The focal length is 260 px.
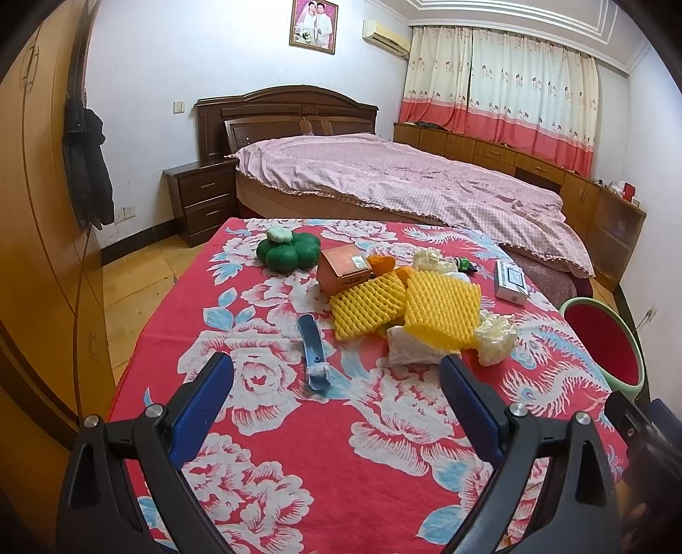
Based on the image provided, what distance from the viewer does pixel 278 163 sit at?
137.8 cm

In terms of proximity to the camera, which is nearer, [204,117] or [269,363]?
[269,363]

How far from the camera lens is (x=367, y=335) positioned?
264 millimetres

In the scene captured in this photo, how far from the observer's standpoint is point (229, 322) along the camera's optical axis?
0.269 m

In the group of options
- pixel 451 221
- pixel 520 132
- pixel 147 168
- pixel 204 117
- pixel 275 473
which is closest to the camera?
pixel 275 473

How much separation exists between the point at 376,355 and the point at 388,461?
105mm

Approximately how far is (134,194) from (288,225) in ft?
5.309

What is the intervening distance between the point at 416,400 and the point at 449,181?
1307mm

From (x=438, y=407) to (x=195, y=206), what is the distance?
1.682 meters

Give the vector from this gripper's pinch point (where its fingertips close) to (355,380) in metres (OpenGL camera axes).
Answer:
(0.016, -0.051, -0.088)

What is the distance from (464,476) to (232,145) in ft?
6.567

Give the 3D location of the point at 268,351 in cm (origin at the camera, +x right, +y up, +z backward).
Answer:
(-6.7, -6.6, -24.0)

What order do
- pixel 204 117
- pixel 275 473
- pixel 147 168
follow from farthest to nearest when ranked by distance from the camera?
pixel 204 117, pixel 147 168, pixel 275 473

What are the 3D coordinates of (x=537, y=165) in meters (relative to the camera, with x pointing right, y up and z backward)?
(2.195, 1.277, -2.044)

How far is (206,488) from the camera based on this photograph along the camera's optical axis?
0.126m

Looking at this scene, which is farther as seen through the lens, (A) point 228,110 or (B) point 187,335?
(A) point 228,110

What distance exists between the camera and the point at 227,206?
1.587 m

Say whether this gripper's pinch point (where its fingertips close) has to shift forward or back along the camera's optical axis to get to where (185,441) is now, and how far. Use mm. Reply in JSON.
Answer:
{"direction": "back", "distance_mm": 70}

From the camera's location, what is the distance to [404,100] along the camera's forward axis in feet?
9.411

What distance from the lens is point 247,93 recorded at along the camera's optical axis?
5.161ft

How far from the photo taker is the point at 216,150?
163.6cm

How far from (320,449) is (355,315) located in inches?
5.20

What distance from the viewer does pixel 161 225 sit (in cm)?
158.0

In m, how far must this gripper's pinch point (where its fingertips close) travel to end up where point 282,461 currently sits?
0.105

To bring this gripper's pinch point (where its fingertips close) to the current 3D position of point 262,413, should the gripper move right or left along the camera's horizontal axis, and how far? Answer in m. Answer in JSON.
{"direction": "left", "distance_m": 0.060}

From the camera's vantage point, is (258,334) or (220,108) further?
(220,108)

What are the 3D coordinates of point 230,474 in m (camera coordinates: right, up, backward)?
(-0.077, -0.138, -0.139)
